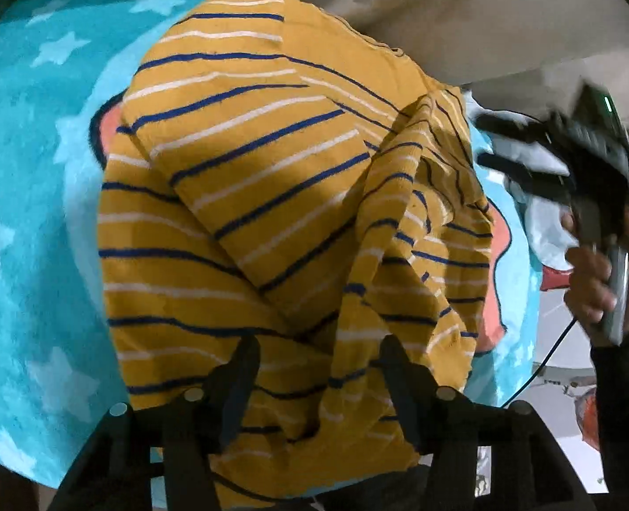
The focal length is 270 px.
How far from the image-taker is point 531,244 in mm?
429

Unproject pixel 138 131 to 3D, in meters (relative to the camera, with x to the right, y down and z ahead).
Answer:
(-0.109, -0.078, 0.129)

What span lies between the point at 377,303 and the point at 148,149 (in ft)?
0.634

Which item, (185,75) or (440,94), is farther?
(440,94)

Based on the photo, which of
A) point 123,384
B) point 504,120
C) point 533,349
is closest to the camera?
point 123,384

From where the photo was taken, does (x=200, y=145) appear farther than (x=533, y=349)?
No

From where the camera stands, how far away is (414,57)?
0.969 feet

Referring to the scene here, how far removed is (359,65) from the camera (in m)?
0.229

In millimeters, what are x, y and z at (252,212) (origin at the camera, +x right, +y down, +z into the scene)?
(-38, -26, 161)

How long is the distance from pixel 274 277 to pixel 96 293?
0.114 meters

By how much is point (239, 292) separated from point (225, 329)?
0.025m

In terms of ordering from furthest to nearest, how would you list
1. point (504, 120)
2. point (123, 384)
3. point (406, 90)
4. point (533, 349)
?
point (533, 349) → point (406, 90) → point (504, 120) → point (123, 384)

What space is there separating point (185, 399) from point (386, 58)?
367mm

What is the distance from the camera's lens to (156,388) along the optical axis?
0.427ft

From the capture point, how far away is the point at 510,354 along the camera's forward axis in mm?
382

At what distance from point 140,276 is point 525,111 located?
59.5 cm

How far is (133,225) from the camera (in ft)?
0.445

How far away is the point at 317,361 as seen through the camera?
0.168m

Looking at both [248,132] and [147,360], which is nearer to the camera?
[147,360]

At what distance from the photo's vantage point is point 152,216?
0.142 m

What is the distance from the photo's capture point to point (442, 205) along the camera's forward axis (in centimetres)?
26.8

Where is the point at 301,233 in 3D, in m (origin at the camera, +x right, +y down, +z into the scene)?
(-0.008, -0.014, 0.173)

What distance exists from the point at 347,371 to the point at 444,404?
85mm
